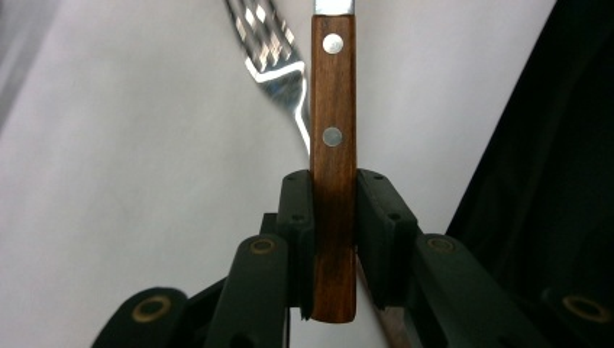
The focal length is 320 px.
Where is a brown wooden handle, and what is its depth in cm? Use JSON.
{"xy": [333, 76], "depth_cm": 8.2}
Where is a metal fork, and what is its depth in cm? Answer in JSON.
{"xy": [274, 61], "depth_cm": 15.1}
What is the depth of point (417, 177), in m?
0.154
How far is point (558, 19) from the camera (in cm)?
17.4
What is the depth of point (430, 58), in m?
0.154
